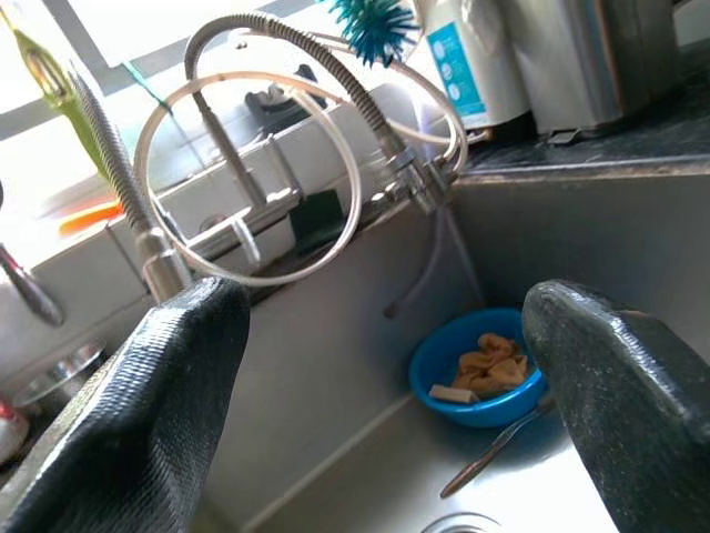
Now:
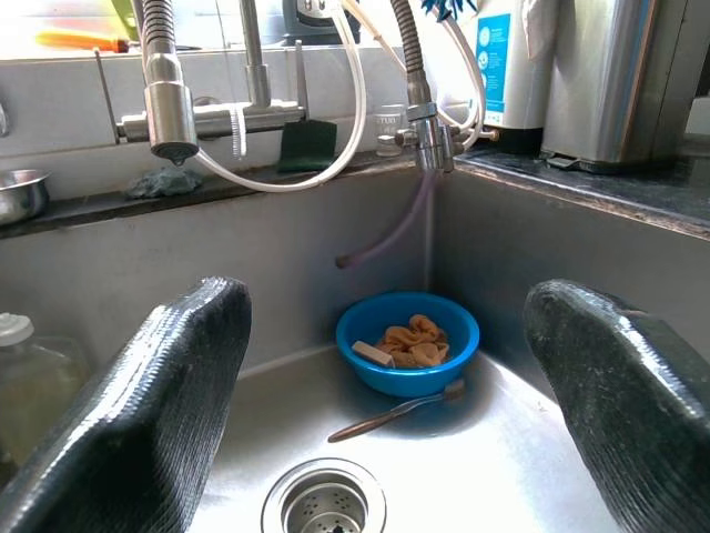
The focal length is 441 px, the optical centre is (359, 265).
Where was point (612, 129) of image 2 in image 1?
[600, 87]
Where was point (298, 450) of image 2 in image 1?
[418, 515]
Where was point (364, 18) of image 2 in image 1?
[320, 90]
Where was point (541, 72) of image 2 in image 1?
[506, 61]
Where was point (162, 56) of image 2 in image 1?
[147, 233]
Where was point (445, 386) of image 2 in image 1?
[537, 401]
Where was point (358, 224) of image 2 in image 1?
[392, 272]
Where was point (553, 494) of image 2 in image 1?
hidden
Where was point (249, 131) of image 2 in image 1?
[256, 234]
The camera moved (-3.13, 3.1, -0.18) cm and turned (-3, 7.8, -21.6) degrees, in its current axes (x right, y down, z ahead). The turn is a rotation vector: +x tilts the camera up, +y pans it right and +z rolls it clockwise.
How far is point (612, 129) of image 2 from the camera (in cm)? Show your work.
Match in image 1: (600, 87)
Lens distortion: small
Without the rotation = (600, 87) rotated by (3, -7.8, 21.6) degrees = (580, 160)
Parallax in x = 580 − 612 = -32 px
Pixels from centre = 580 − 359 = 221 px
Depth = (focal length × move right − pixels from centre × move ahead) ÷ parallax = (441 × (-3.13) − 221 × (-0.18)) ÷ (-32) = (-1380.33 − (-39.78)) ÷ (-32) = -1340.55 ÷ (-32) = 41.9 cm
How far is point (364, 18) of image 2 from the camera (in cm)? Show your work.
Match in image 1: (320, 90)
Lens distortion: small
Without the rotation = (320, 90) rotated by (3, -7.8, 21.6) degrees = (333, 47)
Parallax in x = 333 − 364 = -31 px
Pixels from centre = 333 − 359 = -26 px
Depth = (focal length × move right − pixels from centre × move ahead) ÷ parallax = (441 × (-3.13) − (-26) × (-0.18)) ÷ (-31) = (-1380.33 − 4.68) ÷ (-31) = -1385.01 ÷ (-31) = 44.7 cm
